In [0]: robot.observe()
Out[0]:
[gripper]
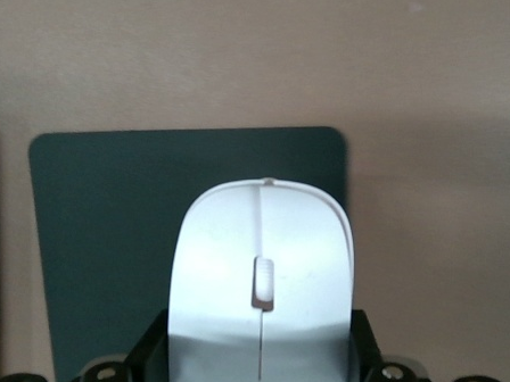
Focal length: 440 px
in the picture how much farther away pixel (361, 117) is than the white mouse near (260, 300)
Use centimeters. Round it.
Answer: 7cm
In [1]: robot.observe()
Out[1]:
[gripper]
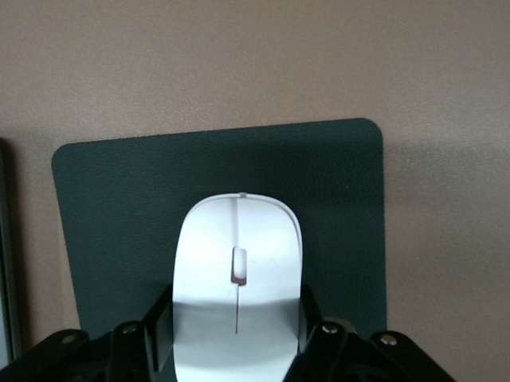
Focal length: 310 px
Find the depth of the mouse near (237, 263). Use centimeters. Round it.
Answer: 14cm
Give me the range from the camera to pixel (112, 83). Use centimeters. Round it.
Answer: 15cm
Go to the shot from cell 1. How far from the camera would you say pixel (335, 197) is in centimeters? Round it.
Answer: 15cm
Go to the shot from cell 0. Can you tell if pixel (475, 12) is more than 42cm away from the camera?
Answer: no
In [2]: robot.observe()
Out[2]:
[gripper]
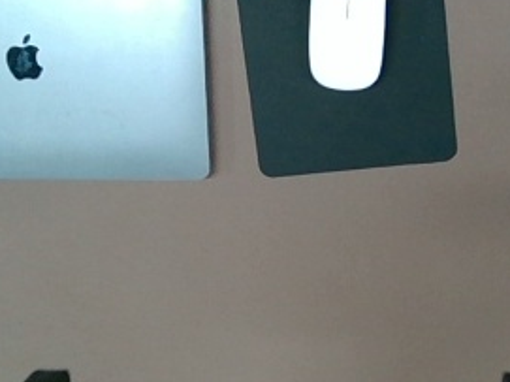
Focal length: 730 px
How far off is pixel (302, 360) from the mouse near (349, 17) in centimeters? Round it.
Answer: 30cm
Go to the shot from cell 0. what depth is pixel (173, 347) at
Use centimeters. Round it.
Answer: 14cm
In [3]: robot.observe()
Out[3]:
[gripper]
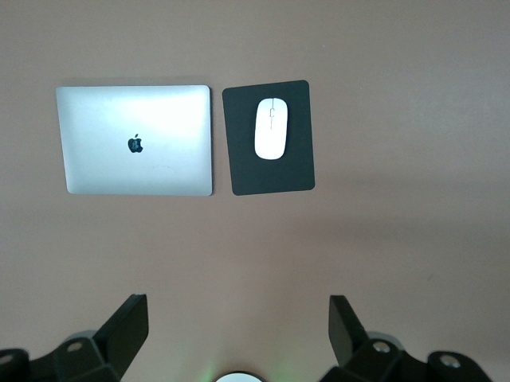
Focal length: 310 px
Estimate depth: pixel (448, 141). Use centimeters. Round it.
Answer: 58cm
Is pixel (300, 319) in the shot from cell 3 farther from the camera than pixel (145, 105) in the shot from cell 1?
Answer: yes
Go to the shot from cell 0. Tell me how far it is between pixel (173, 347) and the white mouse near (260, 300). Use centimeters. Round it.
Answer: 3cm
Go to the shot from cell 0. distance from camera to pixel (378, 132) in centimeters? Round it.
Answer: 21cm
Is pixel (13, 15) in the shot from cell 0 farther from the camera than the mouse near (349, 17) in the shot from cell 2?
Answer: no
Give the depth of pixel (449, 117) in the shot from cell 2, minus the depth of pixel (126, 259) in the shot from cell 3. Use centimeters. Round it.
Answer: -9cm
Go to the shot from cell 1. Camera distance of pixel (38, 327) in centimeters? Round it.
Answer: 16cm
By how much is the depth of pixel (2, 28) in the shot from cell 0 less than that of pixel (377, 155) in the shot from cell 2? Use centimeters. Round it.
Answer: 37cm
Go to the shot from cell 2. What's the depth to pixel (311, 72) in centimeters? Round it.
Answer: 59cm
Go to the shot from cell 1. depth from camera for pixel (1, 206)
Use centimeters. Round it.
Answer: 15cm
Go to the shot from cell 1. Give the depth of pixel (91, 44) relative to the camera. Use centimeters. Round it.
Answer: 15cm
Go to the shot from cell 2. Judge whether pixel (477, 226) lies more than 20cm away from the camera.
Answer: yes
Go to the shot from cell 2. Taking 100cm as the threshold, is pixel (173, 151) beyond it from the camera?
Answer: no
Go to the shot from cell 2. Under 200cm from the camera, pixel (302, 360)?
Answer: yes
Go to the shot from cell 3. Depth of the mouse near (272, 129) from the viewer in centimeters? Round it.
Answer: 58cm
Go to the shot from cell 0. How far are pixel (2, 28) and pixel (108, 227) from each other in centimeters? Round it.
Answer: 11cm
